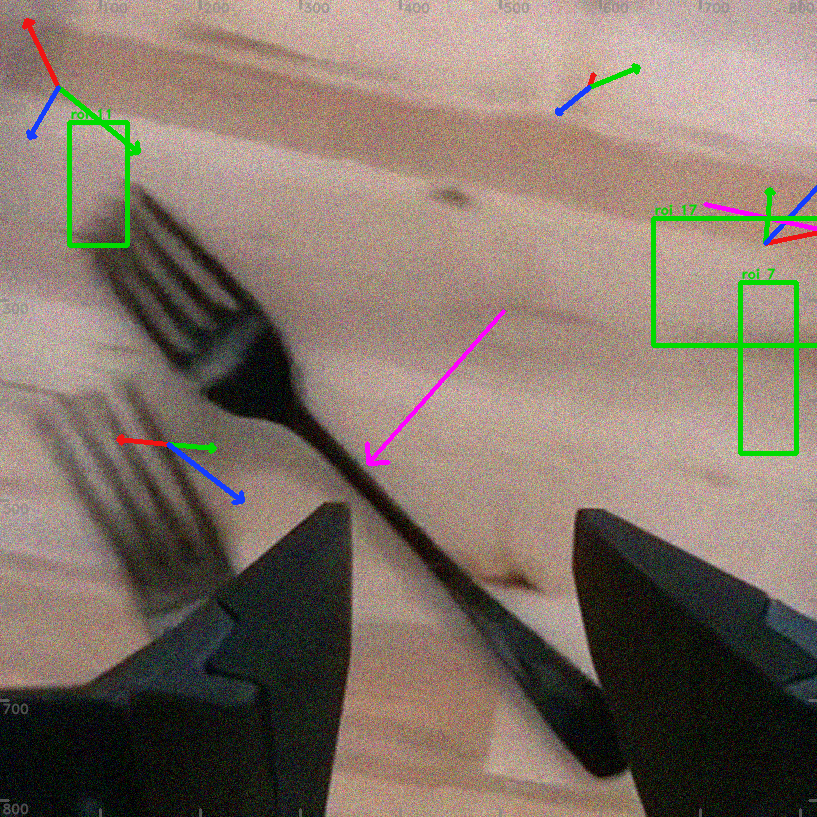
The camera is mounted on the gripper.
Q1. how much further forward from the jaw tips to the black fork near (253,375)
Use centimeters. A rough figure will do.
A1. 6

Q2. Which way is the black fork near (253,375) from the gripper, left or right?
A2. left

